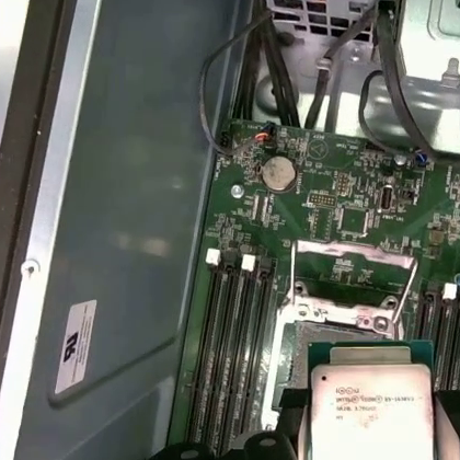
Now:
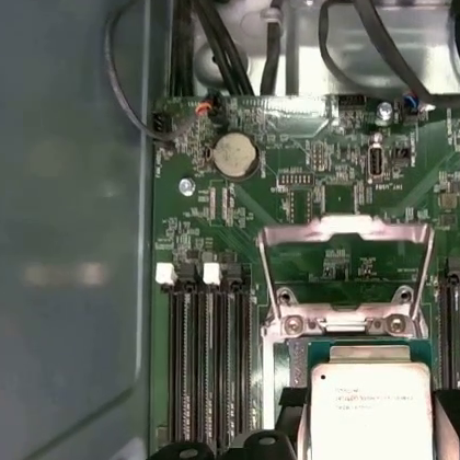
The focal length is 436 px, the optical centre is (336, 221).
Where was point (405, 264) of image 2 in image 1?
[395, 280]
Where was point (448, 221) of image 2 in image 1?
[434, 252]
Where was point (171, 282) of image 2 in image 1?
[216, 263]
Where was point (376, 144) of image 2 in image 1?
[388, 184]
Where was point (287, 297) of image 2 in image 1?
[300, 289]
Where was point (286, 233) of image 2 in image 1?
[312, 246]
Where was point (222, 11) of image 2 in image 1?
[285, 52]
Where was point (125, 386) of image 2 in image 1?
[168, 335]
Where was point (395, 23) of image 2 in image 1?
[420, 88]
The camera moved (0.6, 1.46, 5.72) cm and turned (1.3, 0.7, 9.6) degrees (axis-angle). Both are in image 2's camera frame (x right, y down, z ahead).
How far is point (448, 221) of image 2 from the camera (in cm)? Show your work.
Match in image 1: (434, 252)
Lens distortion: small
With the camera's turn undone = (434, 252) rotated by (-1.3, -0.7, -9.6) degrees = (433, 245)
Disparity in y = 245 - 221 = 24 px
Pixels from centre = 245 - 221 = 24 px
Depth = (focal length * move down - pixels from centre * move ahead) / disparity = (436 * 1.46 - 24 * 5.72) / 24 = (636.56 - 137.28) / 24 = 499.28 / 24 = 20.8 cm
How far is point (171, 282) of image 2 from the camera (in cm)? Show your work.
Match in image 1: (216, 263)
Lens distortion: small
With the camera's turn undone = (216, 263) rotated by (-1.3, -0.7, -9.6) degrees = (219, 293)
Disparity in x = 219 - 171 = 48 px
Pixels from centre = 219 - 336 = -117 px
Depth = (focal length * move right - pixels from centre * move ahead) / disparity = (436 * 0.6 - (-117) * 5.72) / 48 = (261.6 - (-669.24)) / 48 = 930.84 / 48 = 19.4 cm
